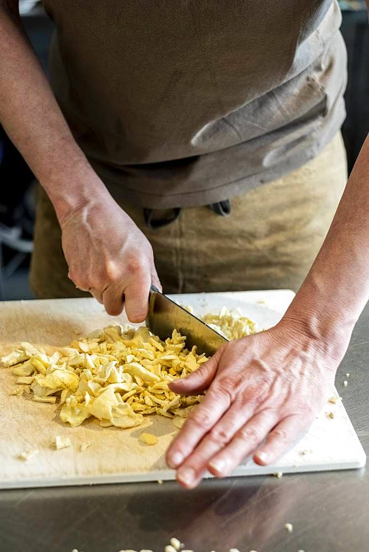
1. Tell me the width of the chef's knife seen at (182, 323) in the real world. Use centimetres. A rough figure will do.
4
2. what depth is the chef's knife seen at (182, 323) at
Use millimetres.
1241
